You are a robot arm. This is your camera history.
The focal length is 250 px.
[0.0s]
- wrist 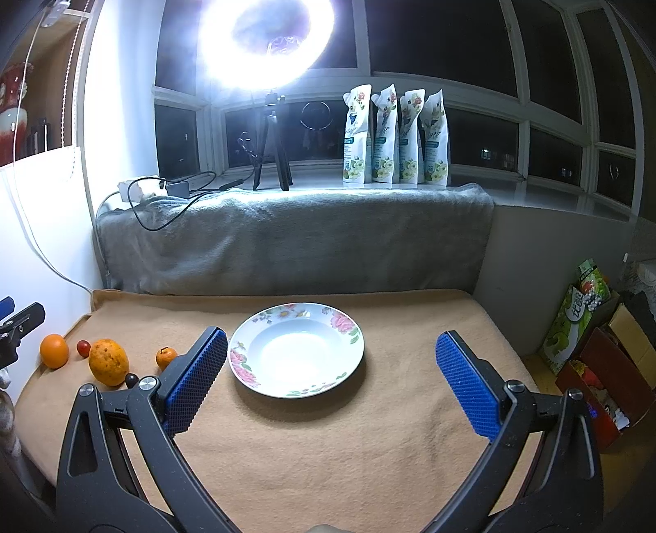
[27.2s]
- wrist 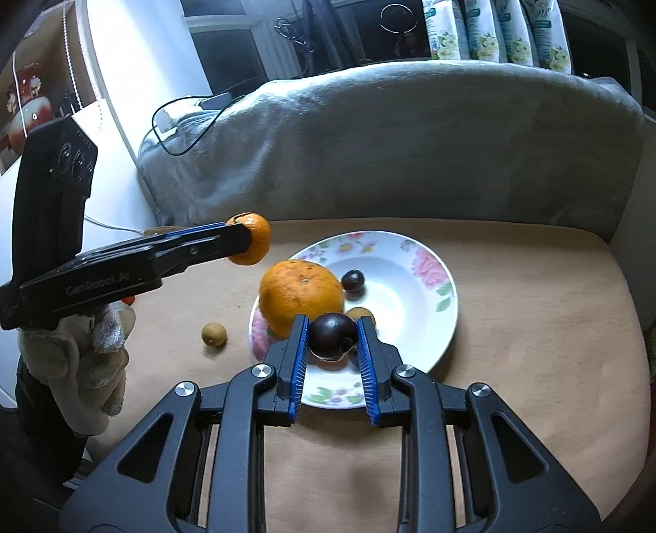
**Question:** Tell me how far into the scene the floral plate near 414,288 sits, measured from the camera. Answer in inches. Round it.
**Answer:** 8 inches

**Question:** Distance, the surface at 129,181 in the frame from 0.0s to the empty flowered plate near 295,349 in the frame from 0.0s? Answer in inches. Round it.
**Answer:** 19 inches

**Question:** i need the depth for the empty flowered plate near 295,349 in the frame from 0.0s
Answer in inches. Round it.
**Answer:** 13 inches

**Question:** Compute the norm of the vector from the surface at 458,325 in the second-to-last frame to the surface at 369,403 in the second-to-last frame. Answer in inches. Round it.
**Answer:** 8 inches

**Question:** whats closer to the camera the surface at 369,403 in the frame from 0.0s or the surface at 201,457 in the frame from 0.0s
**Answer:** the surface at 201,457 in the frame from 0.0s

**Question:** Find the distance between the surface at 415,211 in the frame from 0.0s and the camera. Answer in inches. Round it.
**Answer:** 15 inches

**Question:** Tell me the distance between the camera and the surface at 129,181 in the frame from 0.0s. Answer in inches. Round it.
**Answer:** 16 inches

